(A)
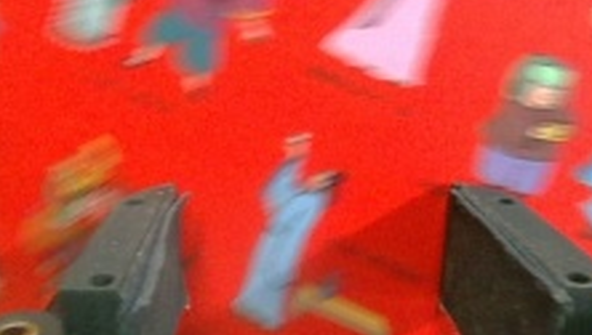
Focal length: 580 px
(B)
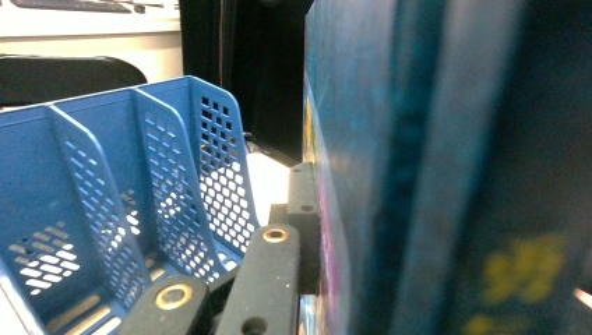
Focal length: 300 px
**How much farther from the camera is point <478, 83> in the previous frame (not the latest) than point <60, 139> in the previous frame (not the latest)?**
Around 26 millimetres deeper.

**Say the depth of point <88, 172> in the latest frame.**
The depth is 285 millimetres.

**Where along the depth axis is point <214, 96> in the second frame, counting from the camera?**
The camera is 397 millimetres from point <214, 96> in the second frame.

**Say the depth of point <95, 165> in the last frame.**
It's about 270 millimetres away.

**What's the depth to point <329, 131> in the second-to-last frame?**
About 116 millimetres.

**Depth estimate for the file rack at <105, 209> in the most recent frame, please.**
The camera is 300 millimetres from the file rack at <105, 209> in the most recent frame.

